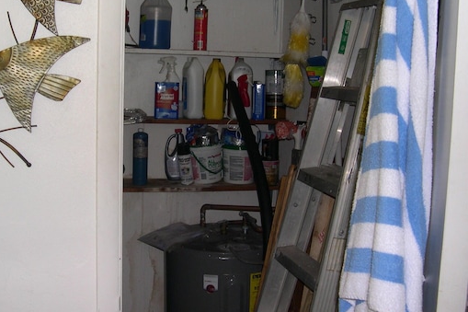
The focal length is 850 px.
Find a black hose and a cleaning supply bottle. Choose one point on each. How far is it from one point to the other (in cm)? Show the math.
Black hose: pixel (253, 161), depth ≈ 376.0 cm
Cleaning supply bottle: pixel (155, 20), depth ≈ 395.4 cm
Gap in the image plane ≈ 78.0 cm
Depth gap = 395.4 - 376.0 = 19.4 cm
Total distance = sqrt(gap in the image plane^2 + depth gap^2) = sqrt(78.0^2 + 19.4^2) = 80.4 cm
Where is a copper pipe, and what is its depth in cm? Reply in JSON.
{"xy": [224, 208], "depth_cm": 408.4}
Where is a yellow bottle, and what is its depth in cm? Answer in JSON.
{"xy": [214, 90], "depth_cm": 402.2}
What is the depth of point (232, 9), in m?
4.081
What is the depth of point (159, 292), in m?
4.212
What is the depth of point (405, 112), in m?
2.385
